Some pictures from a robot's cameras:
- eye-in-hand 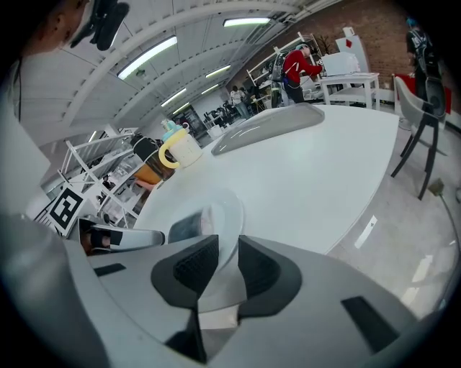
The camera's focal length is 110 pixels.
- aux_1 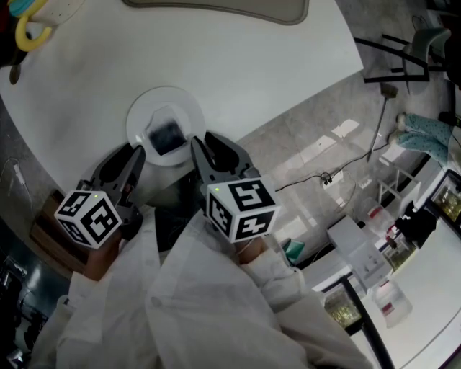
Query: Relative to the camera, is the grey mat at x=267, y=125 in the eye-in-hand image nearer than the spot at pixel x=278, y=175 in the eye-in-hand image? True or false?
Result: false
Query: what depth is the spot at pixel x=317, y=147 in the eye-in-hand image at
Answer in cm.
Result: 15.3 centimeters
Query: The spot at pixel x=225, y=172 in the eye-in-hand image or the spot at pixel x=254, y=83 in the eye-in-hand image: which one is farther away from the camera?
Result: the spot at pixel x=254, y=83 in the eye-in-hand image
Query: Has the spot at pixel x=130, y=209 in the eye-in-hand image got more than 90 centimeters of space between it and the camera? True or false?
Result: true
